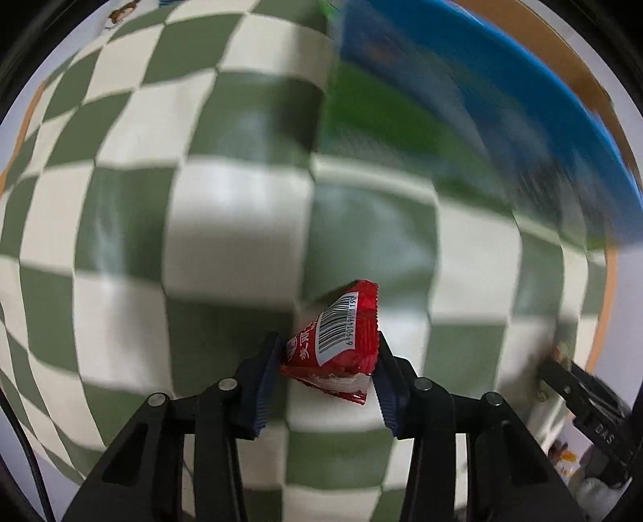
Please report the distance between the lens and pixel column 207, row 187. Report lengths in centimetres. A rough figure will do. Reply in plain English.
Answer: Pixel column 207, row 187 sits about 12 cm away.
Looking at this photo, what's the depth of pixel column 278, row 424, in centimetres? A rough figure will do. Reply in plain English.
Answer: Looks like 12 cm.
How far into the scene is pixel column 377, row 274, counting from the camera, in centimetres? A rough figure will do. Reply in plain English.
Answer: 13 cm, roughly.
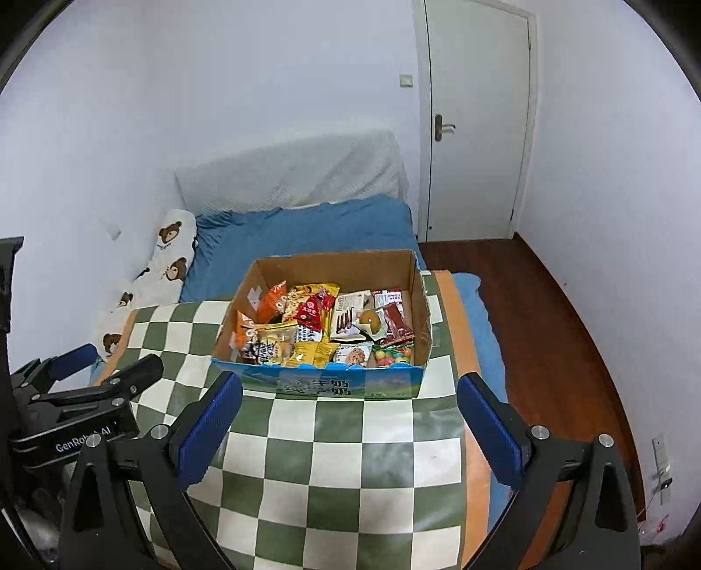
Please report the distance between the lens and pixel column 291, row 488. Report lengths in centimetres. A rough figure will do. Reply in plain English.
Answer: Pixel column 291, row 488 sits about 34 cm away.
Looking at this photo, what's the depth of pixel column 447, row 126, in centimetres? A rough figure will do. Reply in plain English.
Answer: Looks like 144 cm.
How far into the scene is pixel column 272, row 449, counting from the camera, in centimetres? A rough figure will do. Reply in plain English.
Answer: 39 cm, roughly.
